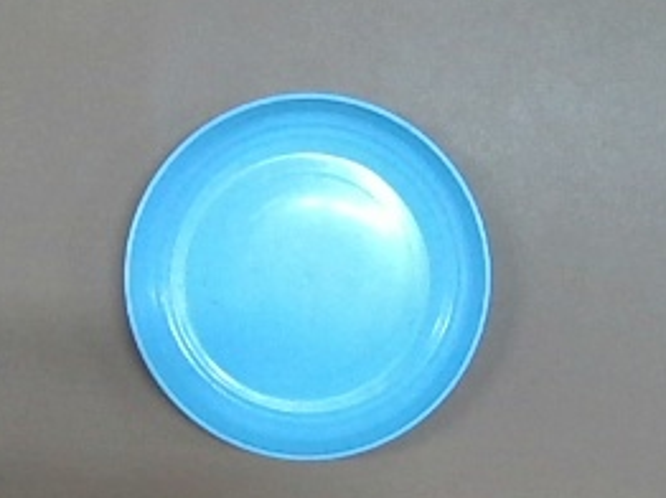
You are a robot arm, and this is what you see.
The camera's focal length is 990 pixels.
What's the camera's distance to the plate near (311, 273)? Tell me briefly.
The plate near (311, 273) appears at a camera distance of 551 millimetres.
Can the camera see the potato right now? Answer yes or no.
No
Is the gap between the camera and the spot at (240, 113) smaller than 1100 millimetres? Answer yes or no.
Yes
